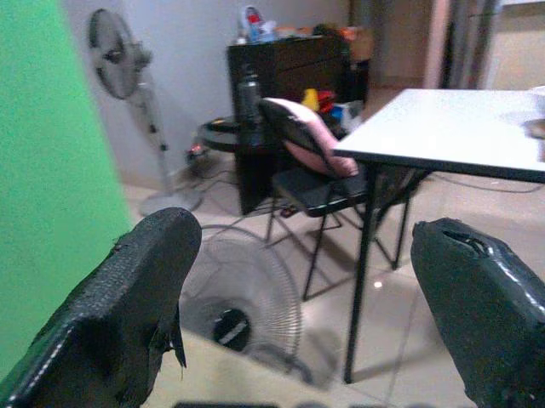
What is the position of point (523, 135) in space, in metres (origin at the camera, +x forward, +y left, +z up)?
(0.623, -0.449, 0.129)

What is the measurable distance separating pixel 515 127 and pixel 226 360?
27.45 inches

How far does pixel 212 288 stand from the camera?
746 mm

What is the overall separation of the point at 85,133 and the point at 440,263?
0.883ft

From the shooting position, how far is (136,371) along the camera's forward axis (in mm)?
68

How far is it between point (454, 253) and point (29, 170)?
265 mm

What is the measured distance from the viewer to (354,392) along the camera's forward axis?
0.91 metres

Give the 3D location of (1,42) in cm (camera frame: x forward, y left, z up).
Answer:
(21.0, 16.7, 10.1)

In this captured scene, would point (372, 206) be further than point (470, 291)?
Yes

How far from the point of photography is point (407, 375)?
93.3cm

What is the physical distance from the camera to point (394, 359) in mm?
976

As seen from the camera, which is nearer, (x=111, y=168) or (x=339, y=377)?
(x=111, y=168)

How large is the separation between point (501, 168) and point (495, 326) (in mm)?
546

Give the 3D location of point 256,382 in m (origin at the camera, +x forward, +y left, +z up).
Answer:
(0.257, 0.014, -0.131)

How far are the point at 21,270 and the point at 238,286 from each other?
0.56 m

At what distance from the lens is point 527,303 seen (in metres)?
0.06

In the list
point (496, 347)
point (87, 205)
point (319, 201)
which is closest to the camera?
point (496, 347)

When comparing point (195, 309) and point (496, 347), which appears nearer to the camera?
point (496, 347)

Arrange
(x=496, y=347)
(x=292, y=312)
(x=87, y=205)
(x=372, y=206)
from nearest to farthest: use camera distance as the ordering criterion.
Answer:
(x=496, y=347) < (x=87, y=205) < (x=372, y=206) < (x=292, y=312)

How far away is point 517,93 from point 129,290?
3.552ft

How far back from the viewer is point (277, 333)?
2.767 ft

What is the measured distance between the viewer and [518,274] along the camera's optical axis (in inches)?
2.64

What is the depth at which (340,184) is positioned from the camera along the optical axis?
1079 mm
